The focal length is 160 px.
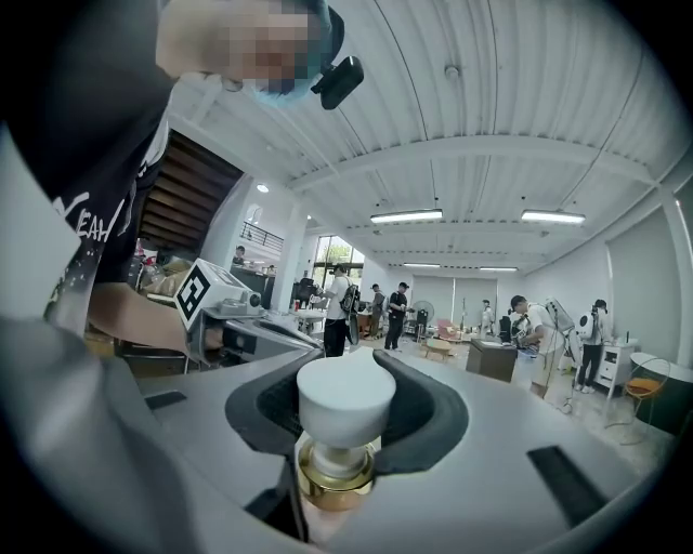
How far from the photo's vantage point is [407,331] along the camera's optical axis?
214.39 inches

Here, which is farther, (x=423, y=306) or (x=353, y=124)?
(x=423, y=306)

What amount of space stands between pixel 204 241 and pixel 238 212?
170.0cm

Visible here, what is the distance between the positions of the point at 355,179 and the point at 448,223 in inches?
80.62

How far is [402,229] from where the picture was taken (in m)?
3.40

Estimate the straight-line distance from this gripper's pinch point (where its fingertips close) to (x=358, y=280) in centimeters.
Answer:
515.4

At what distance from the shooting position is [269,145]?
1.68 meters

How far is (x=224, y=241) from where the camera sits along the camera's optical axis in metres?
2.04

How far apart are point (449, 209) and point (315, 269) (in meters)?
4.61

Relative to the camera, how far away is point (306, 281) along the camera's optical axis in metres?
3.49

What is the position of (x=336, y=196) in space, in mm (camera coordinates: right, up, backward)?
(-224, 1405, -2802)

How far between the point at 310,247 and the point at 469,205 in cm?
497.8

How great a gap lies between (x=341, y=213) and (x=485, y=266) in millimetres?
4348

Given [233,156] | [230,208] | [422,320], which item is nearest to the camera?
[233,156]

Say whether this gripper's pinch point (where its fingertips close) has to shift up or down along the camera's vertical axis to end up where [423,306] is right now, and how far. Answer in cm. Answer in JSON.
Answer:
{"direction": "down", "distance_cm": 102.6}

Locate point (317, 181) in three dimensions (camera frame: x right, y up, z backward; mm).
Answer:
(-438, 1319, -2129)

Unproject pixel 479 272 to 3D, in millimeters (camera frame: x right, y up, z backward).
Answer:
(4209, 45, -4450)

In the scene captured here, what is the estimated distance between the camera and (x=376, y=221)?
9.083ft

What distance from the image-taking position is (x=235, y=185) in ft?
7.75

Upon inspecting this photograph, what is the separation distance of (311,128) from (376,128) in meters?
0.73

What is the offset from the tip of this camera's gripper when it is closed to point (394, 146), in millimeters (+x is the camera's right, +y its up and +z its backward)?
(543, 1532, -1476)

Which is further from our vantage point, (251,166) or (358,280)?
(358,280)

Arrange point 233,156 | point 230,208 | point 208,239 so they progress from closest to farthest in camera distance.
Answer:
1. point 233,156
2. point 230,208
3. point 208,239

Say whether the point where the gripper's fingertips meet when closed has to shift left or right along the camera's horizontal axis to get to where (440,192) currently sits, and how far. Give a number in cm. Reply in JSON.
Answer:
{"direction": "right", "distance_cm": 140.6}

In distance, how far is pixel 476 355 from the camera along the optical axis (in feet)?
5.67

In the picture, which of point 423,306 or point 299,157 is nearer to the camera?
point 299,157

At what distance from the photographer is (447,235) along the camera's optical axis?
3.40 m
